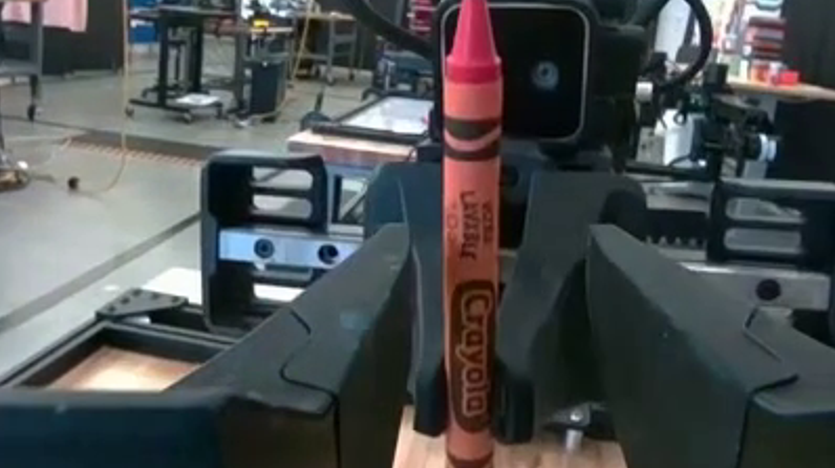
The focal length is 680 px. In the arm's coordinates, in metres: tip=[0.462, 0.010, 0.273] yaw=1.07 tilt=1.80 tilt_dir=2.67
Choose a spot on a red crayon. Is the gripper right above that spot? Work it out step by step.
Red crayon: at (473, 242)
Going straight down, the gripper lands at: (495, 362)
Gap right in the image ≈ -0.006 m
Gap up in the image ≈ -0.007 m (as if seen from straight overhead; perspective puts the point's pixel above the landing spot)
Image right, in the arm's axes = (cos(yaw), sin(yaw)) = (cos(1.07), sin(1.07)) = (0.480, 0.877)
Image up, in the arm's axes = (-sin(yaw), cos(yaw)) = (-0.877, 0.480)
Move = gap right * image right + gap up * image up = -0.006 * (0.480, 0.877) + (-0.007) * (-0.877, 0.480) = (0.003, -0.009) m
Goal = tip + move = (0.462, 0.010) + (0.003, -0.009) = (0.465, 0.001) m
Length of the move = sqrt(0.003^2 + (-0.009)^2) = 0.009 m
Lined up (within 0.02 m)? 0.009 < 0.02, so yes
